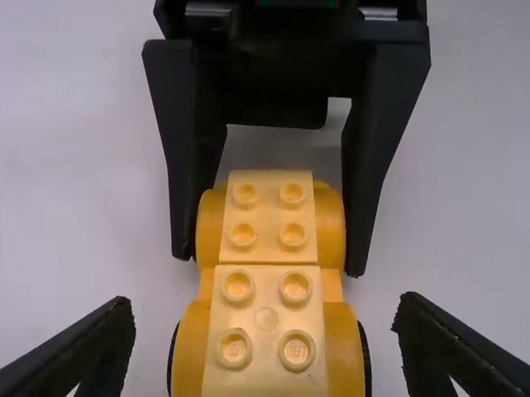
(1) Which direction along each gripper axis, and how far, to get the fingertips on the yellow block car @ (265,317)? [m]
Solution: 0.000 m left; 0.002 m down; 0.001 m forward
